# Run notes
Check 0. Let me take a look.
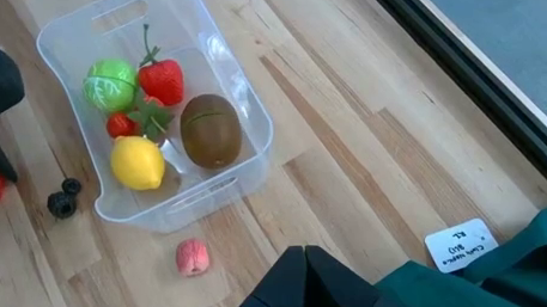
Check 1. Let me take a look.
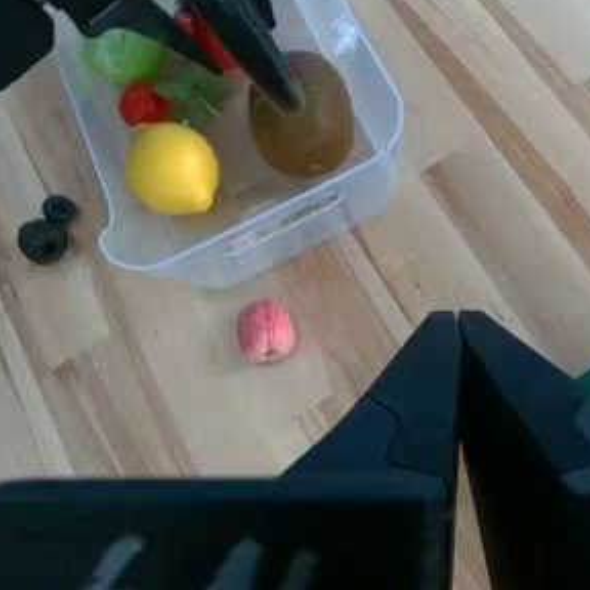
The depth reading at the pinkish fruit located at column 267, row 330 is 0.329 m.
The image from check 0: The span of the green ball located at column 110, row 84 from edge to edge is 0.048 m.
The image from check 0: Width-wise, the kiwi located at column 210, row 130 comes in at 0.054 m.
